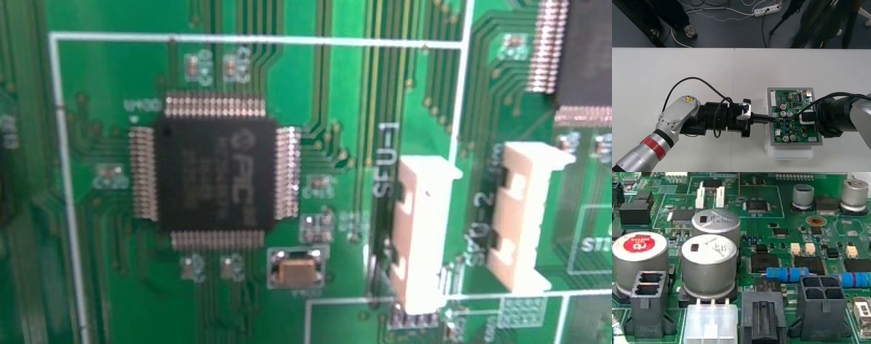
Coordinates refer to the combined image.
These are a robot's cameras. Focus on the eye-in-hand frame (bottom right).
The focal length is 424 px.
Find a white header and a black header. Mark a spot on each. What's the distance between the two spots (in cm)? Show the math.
White header: pixel (712, 331), depth ≈ 11.1 cm
Black header: pixel (823, 307), depth ≈ 11.7 cm
Difference across the image ≈ 3.0 cm
Depth difference = 11.7 - 11.1 = 0.6 cm
Straight-line distance = sqrt(difference across the image^2 + depth difference^2) = sqrt(3.0^2 + 0.6^2) = 3.1 cm
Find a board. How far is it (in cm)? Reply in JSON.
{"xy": [786, 234], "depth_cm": 17.5}
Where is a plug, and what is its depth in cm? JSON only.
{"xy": [764, 322], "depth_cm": 11.2}
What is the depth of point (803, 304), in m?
0.12
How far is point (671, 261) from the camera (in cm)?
15.7
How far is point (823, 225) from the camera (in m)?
0.19
